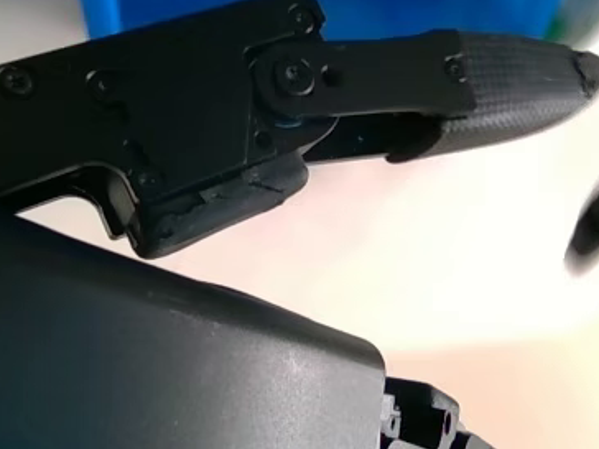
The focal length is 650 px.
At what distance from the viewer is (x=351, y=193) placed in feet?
1.323

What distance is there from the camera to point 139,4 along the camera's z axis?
264 mm

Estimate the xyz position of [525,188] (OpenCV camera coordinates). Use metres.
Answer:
(0.167, -0.027, 0.466)

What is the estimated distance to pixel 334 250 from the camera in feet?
1.479

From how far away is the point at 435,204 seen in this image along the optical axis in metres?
0.441

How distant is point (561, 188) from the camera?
19.14 inches

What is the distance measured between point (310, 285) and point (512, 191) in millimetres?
163

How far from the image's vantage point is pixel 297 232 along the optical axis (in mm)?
421

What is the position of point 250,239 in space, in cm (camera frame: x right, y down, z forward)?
(-3.0, 0.9, 41.1)

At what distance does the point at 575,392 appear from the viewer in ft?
3.114

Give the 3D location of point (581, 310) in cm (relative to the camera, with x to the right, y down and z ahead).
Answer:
(30.4, 9.2, 68.5)

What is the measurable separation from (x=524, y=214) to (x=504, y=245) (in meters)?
0.038

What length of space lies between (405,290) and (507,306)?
0.473 ft

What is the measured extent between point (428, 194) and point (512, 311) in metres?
0.260

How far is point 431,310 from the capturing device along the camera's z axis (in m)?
0.577

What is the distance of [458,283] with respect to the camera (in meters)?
0.548
